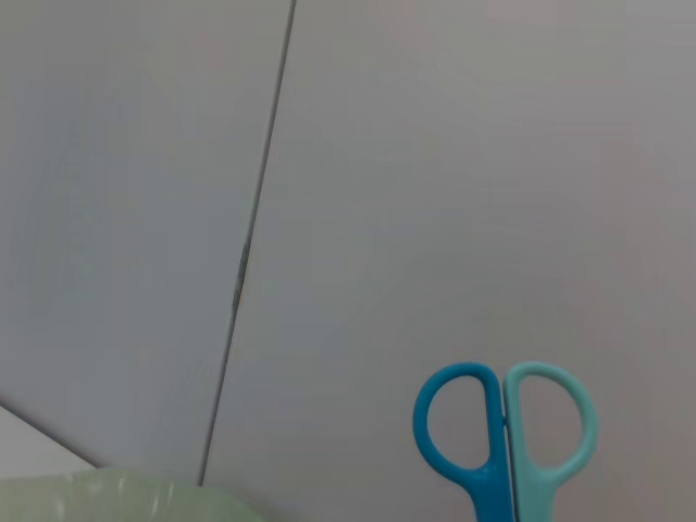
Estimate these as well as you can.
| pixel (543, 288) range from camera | 36 cm |
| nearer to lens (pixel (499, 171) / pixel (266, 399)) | Pixel (499, 171) |
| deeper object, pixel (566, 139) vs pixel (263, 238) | Pixel (263, 238) |
